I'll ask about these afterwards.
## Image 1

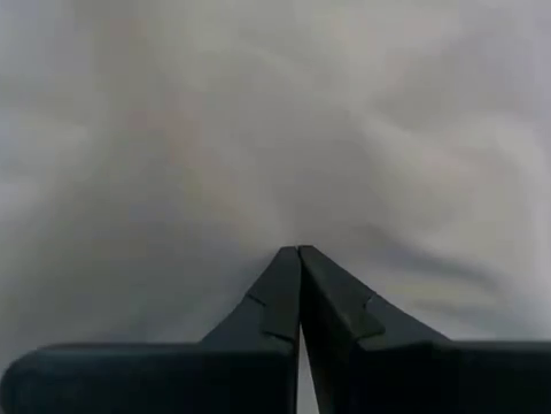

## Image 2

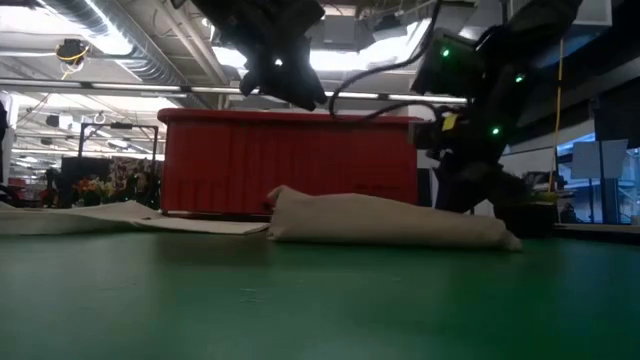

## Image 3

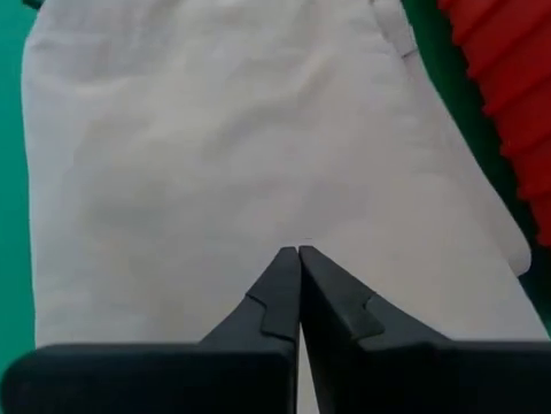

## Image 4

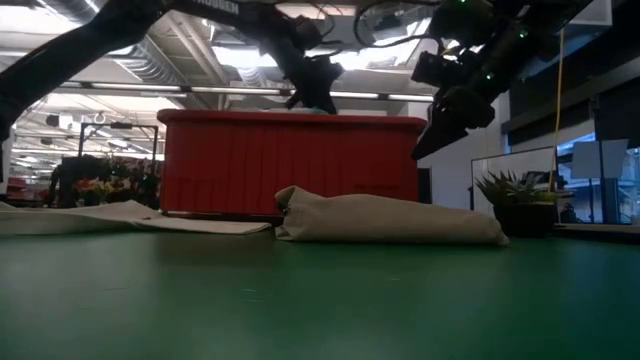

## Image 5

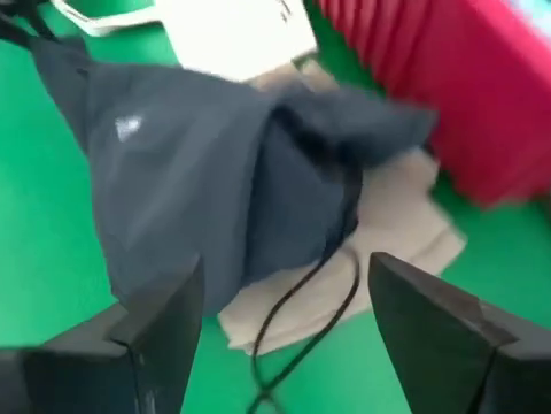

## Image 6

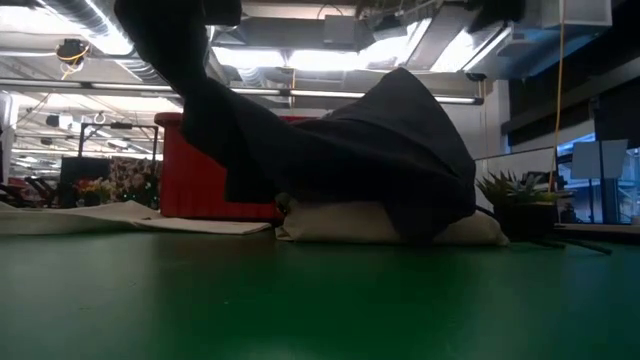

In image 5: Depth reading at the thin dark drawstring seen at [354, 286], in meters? 0.399
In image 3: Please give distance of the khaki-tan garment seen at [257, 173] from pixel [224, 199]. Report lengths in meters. 0.025
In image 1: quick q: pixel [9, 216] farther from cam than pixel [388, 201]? no
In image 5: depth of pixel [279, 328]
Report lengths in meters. 0.387
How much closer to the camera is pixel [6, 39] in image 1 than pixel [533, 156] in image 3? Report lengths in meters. 0.148
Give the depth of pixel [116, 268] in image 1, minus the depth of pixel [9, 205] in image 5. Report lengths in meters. -0.368
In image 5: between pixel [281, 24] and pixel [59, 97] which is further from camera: pixel [281, 24]
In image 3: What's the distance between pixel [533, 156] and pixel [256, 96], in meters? 0.178
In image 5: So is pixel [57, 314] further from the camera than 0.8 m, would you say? no
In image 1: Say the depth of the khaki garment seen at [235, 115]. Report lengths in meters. 0.105
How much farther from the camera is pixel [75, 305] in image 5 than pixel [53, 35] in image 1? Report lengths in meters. 0.328
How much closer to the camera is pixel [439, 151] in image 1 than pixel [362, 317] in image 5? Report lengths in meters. 0.272
